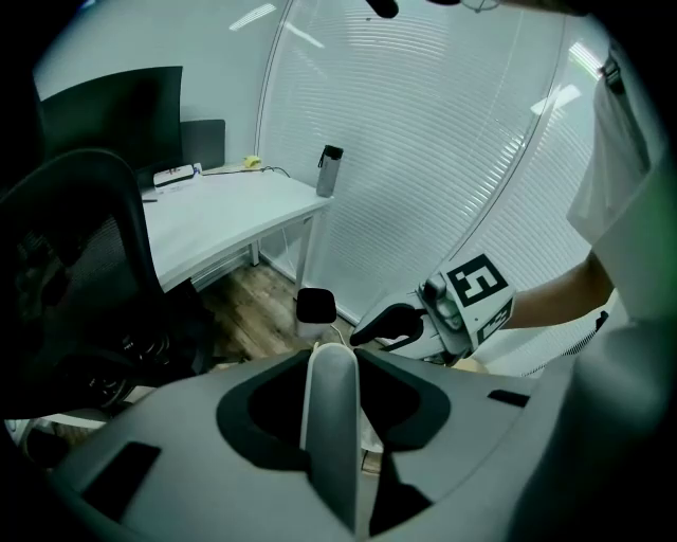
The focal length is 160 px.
**Question:** What's the distance to the spot at pixel [326, 332] from the camera position? Use centimeters. No need to be exact. Tell me briefly.
**Answer:** That's 104 centimetres.

**Question:** If I'm looking through this camera, how far away is the spot at pixel [311, 358]? Use centimeters. No need to be exact. Tell me briefly.
**Answer:** Roughly 9 centimetres from the viewpoint.

**Question:** Is the spot at pixel [289, 302] nearer the camera than the spot at pixel [467, 264], or is it the reverse? Tell me briefly.
**Answer:** The spot at pixel [467, 264].

